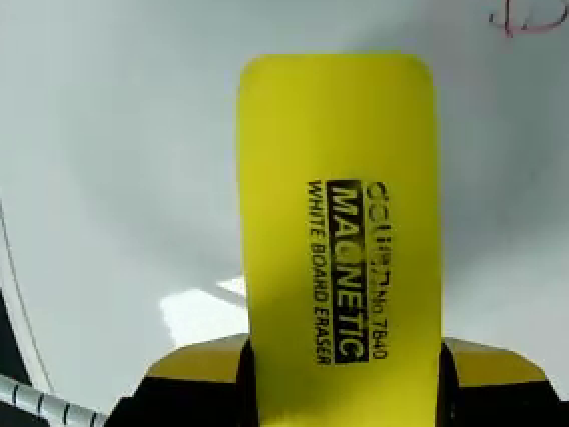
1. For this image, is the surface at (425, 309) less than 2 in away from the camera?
No.
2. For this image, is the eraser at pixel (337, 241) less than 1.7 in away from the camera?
No.
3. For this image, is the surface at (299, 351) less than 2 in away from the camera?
No.
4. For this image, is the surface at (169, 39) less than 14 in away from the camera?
Yes.
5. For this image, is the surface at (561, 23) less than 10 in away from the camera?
Yes.
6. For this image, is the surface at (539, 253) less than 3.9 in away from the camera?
No.
